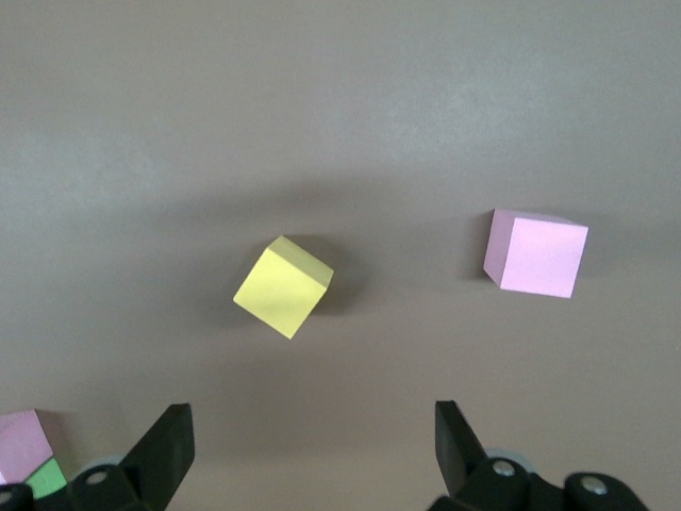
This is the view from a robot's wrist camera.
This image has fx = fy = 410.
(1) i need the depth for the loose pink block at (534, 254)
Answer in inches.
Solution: Estimated at 13.1 inches.
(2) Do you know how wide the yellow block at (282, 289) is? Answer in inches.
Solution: Around 2.5 inches across.
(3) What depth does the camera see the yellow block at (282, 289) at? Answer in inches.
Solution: I'd estimate 14.1 inches.
